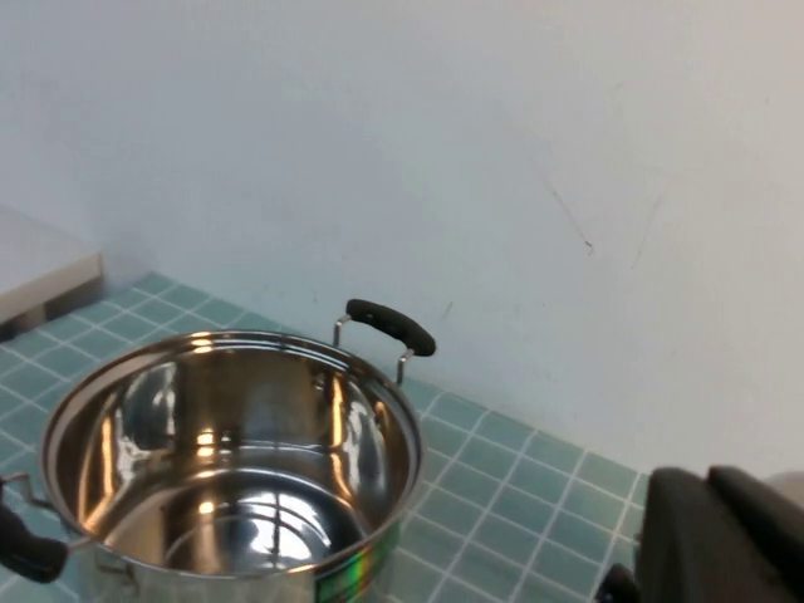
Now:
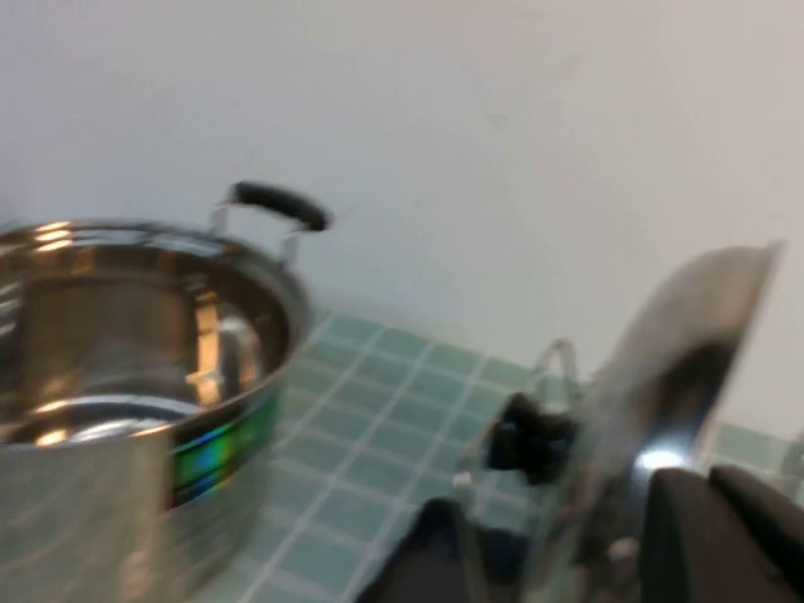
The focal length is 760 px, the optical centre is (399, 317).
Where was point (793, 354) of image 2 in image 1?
out of view
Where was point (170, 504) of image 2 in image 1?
out of view
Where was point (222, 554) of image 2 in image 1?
out of view
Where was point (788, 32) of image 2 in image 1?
out of view
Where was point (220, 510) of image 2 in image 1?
out of view
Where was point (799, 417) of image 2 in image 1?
out of view
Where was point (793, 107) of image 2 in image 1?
out of view
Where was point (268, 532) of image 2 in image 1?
out of view
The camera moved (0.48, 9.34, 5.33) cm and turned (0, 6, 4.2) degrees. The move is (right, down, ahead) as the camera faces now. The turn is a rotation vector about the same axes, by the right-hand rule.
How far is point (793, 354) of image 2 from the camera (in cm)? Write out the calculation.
In image 1: out of view, so can't triangulate
Depth ≈ 62.3 cm
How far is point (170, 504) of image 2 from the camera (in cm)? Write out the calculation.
In image 1: out of view, so can't triangulate
Depth ≈ 35.9 cm
